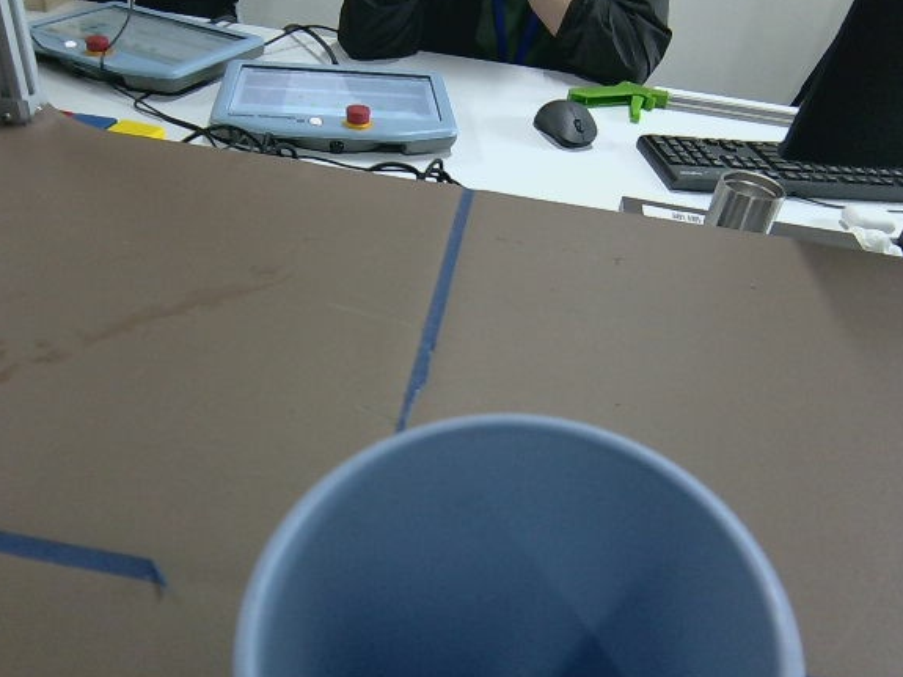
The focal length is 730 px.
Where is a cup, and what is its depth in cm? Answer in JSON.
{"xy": [748, 198], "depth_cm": 62.5}
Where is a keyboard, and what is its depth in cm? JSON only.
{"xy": [690, 164], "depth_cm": 91.7}
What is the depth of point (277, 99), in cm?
90.7
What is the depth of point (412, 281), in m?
0.498
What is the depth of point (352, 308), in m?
0.466
